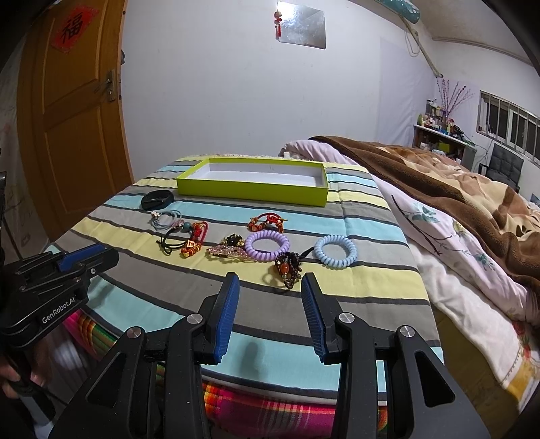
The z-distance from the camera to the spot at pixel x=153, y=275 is 20.4 centimetres.
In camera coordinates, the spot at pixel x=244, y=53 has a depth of 102.9 centimetres.
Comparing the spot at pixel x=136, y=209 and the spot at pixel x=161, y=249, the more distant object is the spot at pixel x=136, y=209.
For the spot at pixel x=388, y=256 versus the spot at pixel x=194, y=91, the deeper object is the spot at pixel x=194, y=91.
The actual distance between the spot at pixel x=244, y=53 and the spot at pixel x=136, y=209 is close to 133.3 centimetres.
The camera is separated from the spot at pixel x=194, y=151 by 131.8 centimetres.
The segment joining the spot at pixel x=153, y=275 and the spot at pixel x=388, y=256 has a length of 28.4 centimetres.
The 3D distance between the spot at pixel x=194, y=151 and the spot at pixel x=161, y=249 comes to 126.7 centimetres.
